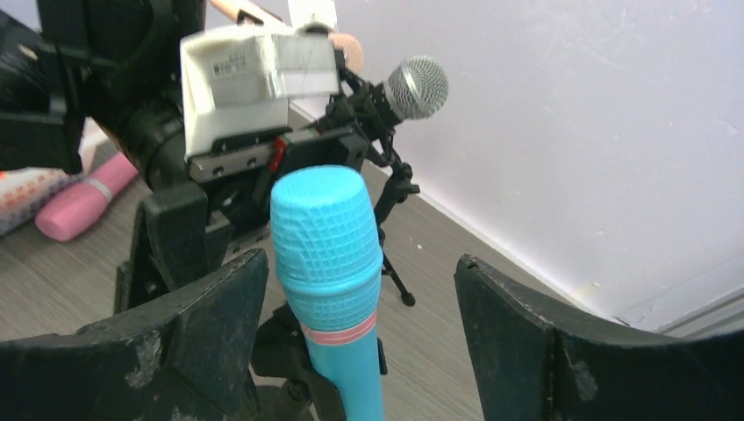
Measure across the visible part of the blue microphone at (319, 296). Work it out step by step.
Real size: about 3.7 cm
Edge pixels: (287, 300), (379, 290)
Size in pixels = sqrt((379 - 287)^2 + (300 - 290)^2) = 93 px
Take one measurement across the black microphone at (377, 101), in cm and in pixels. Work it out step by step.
Real size: about 4.5 cm
Edge pixels: (368, 83), (393, 129)
Size in pixels = sqrt((393 - 368)^2 + (129 - 83)^2) = 52 px
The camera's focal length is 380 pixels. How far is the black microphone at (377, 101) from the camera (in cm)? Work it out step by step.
Depth = focal length * real size / size in pixels = 380 * 4.5 / 52 = 32.9 cm
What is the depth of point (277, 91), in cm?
14.4
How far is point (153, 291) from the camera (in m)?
0.17
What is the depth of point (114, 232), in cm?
44.3
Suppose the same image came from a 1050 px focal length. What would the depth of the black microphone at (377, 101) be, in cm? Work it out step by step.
Depth = focal length * real size / size in pixels = 1050 * 4.5 / 52 = 90.9 cm
